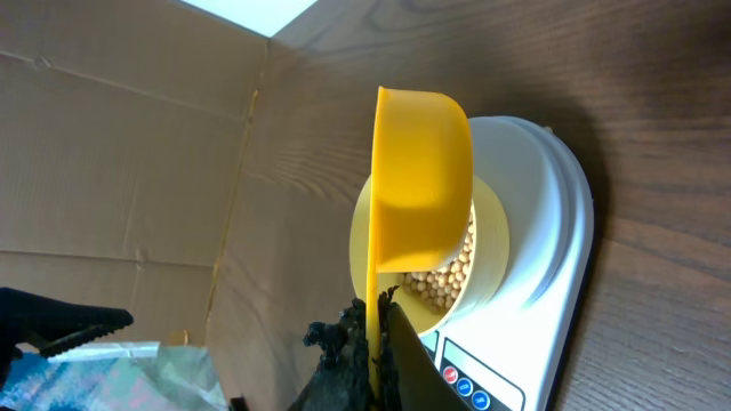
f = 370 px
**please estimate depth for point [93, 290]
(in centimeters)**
Approximately 82.6 centimeters.

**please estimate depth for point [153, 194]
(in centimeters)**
Approximately 85.6 centimeters.

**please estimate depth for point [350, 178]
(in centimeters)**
Approximately 46.6 centimeters.

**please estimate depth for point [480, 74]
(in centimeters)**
Approximately 31.2 centimeters.

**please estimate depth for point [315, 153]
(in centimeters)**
Approximately 56.4 centimeters.

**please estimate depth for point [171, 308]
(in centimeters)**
Approximately 90.8 centimeters.

